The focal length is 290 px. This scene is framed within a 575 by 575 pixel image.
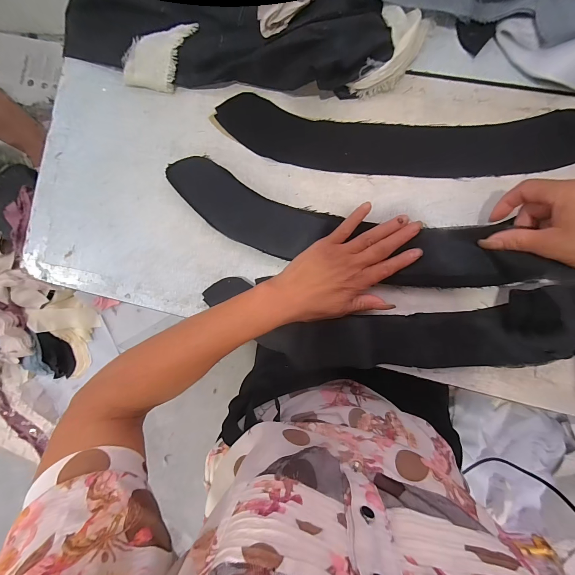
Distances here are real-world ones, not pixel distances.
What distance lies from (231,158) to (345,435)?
0.354m

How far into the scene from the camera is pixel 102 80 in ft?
1.254

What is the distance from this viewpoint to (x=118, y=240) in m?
0.379

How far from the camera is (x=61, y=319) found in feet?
2.658

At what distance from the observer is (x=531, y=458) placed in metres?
0.670

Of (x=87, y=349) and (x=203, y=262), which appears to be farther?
(x=87, y=349)

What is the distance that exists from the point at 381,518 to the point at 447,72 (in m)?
0.444

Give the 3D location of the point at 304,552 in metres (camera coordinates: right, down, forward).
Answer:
(0.010, 0.157, 0.173)

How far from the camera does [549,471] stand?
65.9 centimetres

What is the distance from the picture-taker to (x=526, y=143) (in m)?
0.322

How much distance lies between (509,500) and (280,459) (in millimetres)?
725

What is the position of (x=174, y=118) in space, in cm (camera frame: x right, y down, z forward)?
(-14.4, -21.4, 37.2)

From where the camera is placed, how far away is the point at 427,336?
0.314 m

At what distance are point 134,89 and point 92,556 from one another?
1.529 feet

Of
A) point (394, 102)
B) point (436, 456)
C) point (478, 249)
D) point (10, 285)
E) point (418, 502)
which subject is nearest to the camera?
point (418, 502)

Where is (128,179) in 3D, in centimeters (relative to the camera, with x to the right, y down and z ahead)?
(-20.7, -14.0, 38.1)

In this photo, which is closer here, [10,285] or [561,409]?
[561,409]

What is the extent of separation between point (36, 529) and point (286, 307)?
0.747ft

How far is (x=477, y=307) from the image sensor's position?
32.7cm

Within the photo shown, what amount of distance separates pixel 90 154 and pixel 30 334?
0.663 m

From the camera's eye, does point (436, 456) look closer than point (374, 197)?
No

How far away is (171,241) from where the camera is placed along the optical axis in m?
0.372

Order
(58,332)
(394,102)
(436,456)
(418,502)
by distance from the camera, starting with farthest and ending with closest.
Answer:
(58,332)
(436,456)
(394,102)
(418,502)
